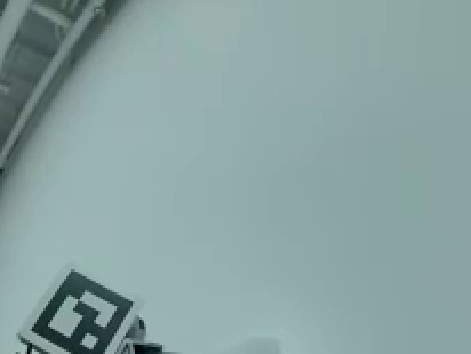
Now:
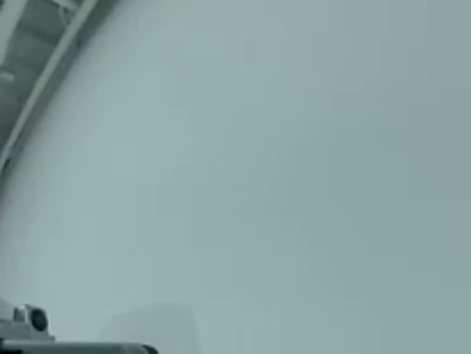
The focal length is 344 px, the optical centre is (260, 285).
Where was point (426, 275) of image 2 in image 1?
[344, 320]
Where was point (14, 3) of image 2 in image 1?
[12, 17]
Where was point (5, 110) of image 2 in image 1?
[0, 120]
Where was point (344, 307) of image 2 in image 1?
[266, 347]
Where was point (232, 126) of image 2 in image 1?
[185, 155]
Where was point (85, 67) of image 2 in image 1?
[75, 84]
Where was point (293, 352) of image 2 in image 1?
out of view
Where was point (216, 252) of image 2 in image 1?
[161, 280]
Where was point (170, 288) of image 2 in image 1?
hidden
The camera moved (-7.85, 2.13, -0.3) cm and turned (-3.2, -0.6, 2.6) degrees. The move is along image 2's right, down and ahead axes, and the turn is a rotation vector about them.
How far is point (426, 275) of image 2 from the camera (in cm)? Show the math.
In image 1: (344, 320)
Lens distortion: too large to triangulate
Depth ≈ 31.5 cm
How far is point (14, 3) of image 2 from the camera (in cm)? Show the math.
In image 1: (12, 17)
Lens distortion: too large to triangulate
Depth ≈ 92.5 cm
